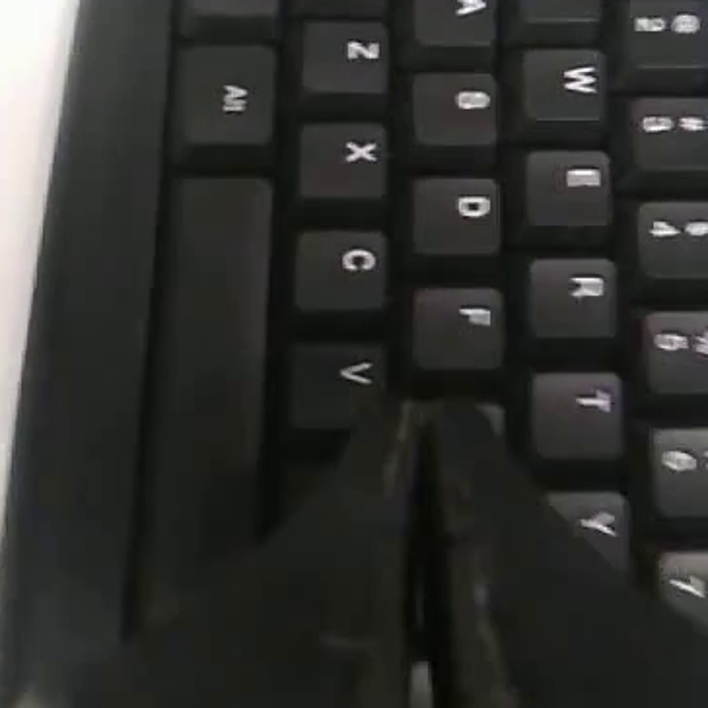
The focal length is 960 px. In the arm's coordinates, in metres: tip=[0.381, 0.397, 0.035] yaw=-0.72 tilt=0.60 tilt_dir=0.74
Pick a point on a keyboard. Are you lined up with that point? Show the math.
Keyboard: pixel (483, 111)
Going straight down, the gripper lands at: (403, 512)
Error right in the picture: about 0.013 m
Error up in the picture: about 0.066 m
Picture right, in the arm's axes = (cos(yaw), sin(yaw)) = (cos(-0.72), sin(-0.72)) = (0.752, -0.659)
Picture up, in the arm's axes = (-sin(yaw), cos(yaw)) = (0.659, 0.752)
Move = error right * picture right + error up * picture up = 0.013 * (0.752, -0.659) + 0.066 * (0.659, 0.752) = (0.053, 0.041) m
Target = tip + move = (0.381, 0.397) + (0.053, 0.041) = (0.434, 0.438) m
Length of the move = sqrt(0.053^2 + 0.041^2) = 0.067 m
Lined up (within 0.02 m)? 0.067 >= 0.02, so no
